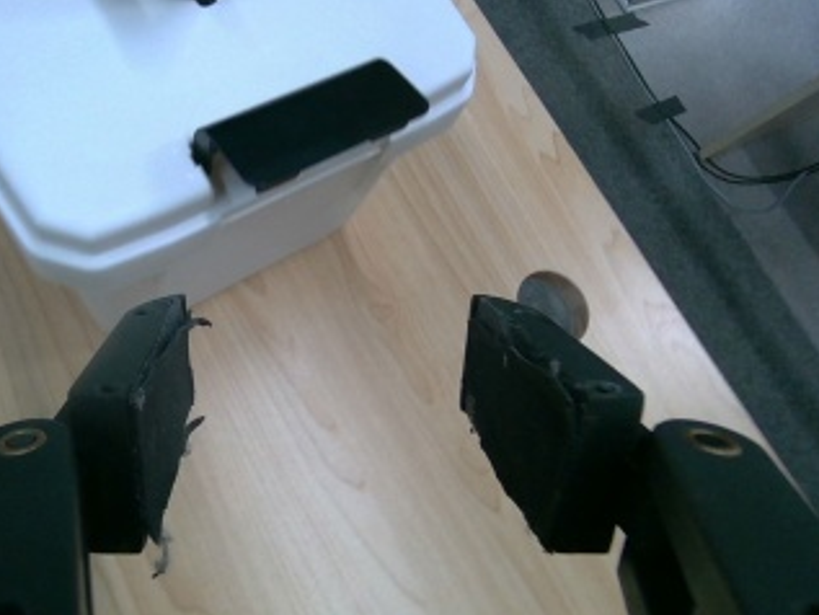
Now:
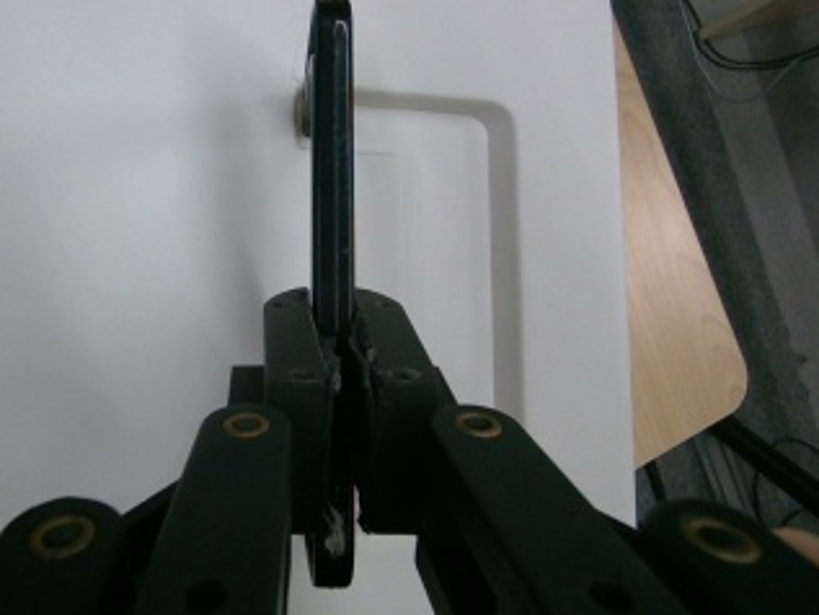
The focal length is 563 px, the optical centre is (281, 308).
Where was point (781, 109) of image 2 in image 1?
[800, 212]
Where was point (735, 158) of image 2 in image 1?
[766, 265]
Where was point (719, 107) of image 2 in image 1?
[737, 218]
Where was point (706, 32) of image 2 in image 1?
[707, 152]
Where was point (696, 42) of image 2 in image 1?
[698, 162]
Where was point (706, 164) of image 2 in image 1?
[738, 273]
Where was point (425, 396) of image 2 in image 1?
on the gripper
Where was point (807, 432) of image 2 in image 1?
out of view
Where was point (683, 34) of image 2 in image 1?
[684, 157]
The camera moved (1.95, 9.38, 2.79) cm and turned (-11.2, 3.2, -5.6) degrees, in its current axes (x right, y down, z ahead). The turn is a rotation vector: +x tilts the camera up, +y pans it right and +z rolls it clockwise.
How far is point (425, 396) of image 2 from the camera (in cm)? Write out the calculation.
In image 1: it moves with the camera, so can't triangulate
Depth ≈ 7.8 cm
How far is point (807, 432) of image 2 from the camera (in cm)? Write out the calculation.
In image 1: out of view, so can't triangulate
Depth ≈ 122.2 cm
